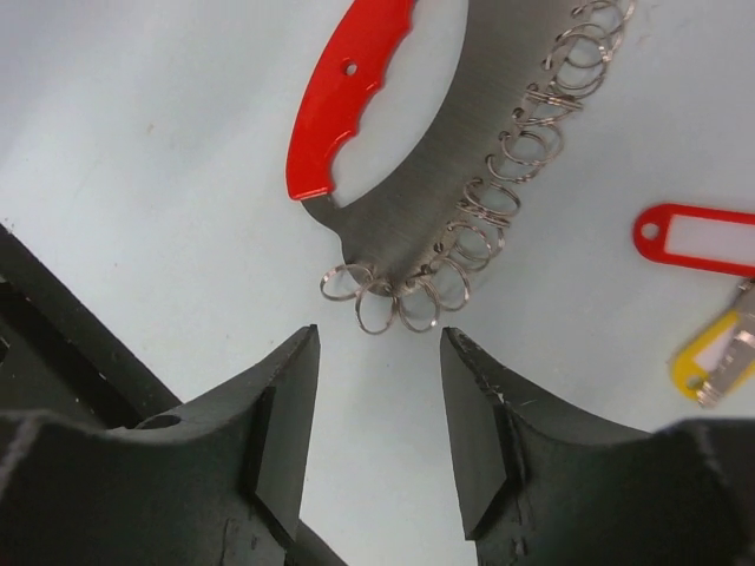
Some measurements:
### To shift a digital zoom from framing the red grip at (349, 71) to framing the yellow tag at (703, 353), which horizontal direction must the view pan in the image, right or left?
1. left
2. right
2

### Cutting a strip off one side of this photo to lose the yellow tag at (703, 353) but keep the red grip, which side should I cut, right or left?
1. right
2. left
1

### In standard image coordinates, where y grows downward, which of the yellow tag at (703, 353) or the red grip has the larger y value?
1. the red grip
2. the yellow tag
2

